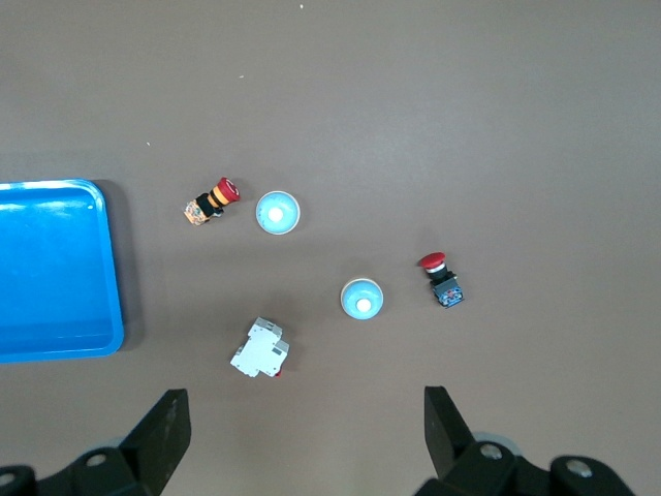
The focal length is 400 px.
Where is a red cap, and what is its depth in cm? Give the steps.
Pixel: (225, 186)
Edge pixels: (221, 180), (237, 200)
Apparent size = √((237 - 221)² + (200 - 180)²) = 26 px
Physical size ≈ 3.5 cm
Distance from the camera = focal length · physical size / apparent size = 400 · 3.5 / 26 = 53.8 cm
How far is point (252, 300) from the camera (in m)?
0.62
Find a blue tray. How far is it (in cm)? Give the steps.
Pixel: (60, 312)
Edge pixels: (54, 181), (62, 358)
Apparent size = √((62 - 54)² + (358 - 181)²) = 177 px
Physical size ≈ 26.0 cm
Distance from the camera = focal length · physical size / apparent size = 400 · 26.0 / 177 = 58.8 cm
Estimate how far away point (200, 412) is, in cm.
64.2
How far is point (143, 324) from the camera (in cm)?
62.0
